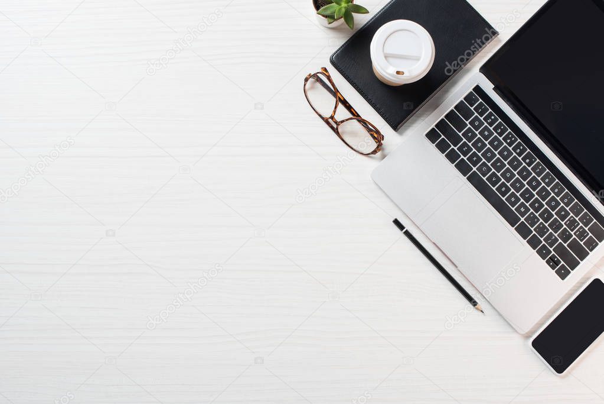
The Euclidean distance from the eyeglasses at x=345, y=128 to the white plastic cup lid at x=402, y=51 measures thirteen centimetres.
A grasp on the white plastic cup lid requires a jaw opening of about eight centimetres.
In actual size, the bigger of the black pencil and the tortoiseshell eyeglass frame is the black pencil.
